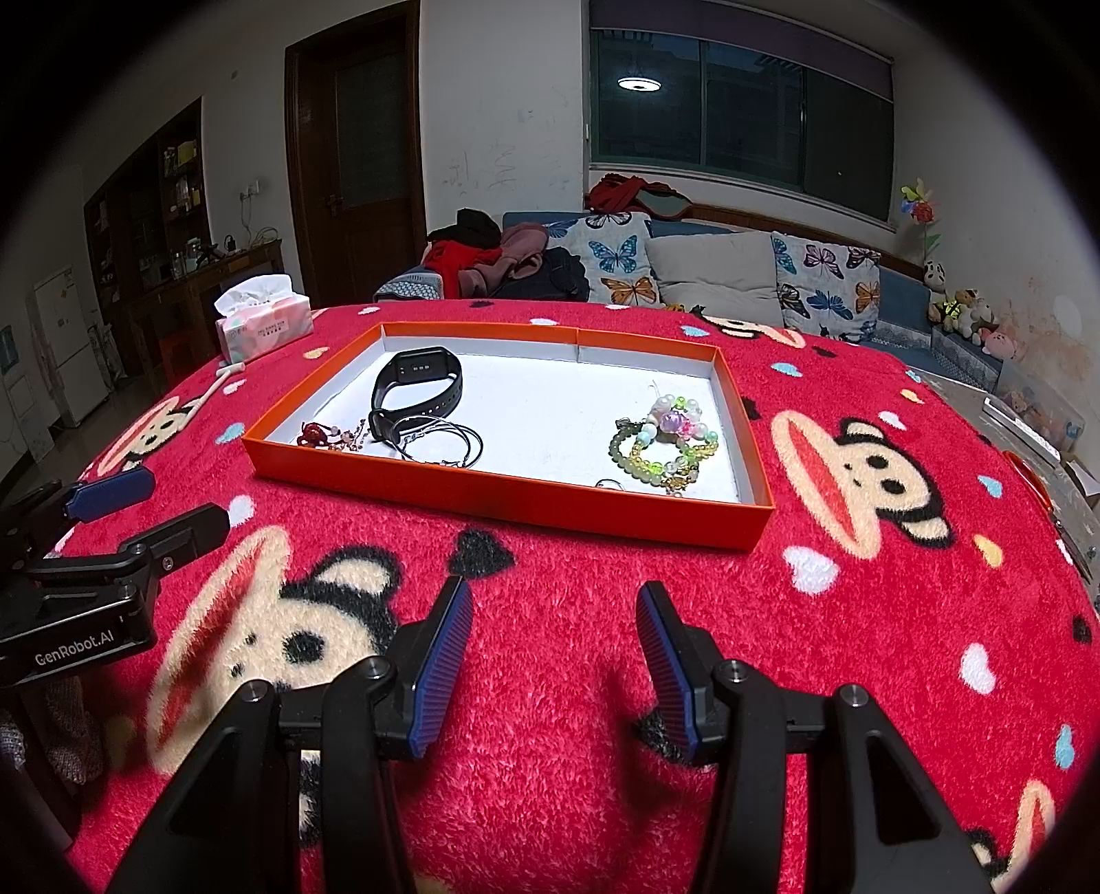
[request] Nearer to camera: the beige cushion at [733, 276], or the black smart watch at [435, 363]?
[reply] It's the black smart watch.
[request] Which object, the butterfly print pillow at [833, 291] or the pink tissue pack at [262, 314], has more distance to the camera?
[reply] The butterfly print pillow is the farther one.
